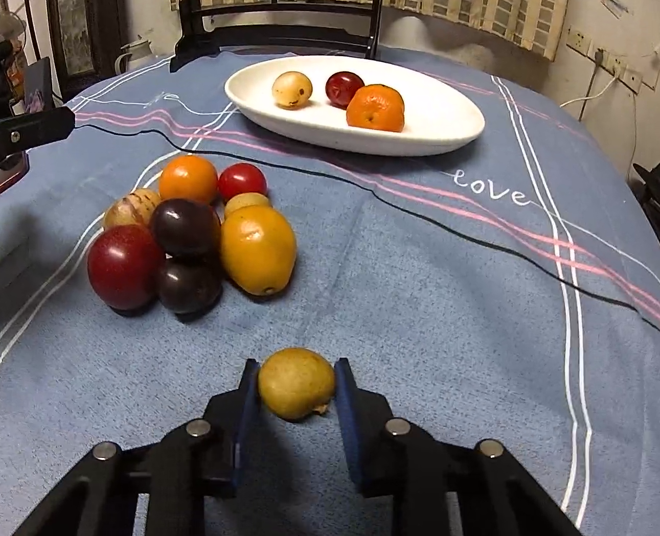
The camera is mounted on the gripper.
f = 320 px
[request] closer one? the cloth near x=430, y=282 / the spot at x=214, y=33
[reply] The cloth near x=430, y=282
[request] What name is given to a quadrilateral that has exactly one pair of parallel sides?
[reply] Such a quadrilateral is called a trapezium in British usage, or a trapezoid in American usage.
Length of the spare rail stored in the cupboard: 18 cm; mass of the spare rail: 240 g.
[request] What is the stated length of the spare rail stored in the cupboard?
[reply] 18 cm
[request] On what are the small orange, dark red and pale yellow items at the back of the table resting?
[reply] They are resting on a white oval dish.
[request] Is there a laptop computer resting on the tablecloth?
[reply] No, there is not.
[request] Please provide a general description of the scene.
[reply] A black gripper holds a round, yellowish fruit above a table covered with a blue cloth decorated with white, pink and black lines. A cluster of colourful fruit-like items lies on the cloth, and a white oval dish holding a few more stands behind it. A dark chair and part of a wall are visible in the background.
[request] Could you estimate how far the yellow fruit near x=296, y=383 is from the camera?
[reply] 10.4 cm
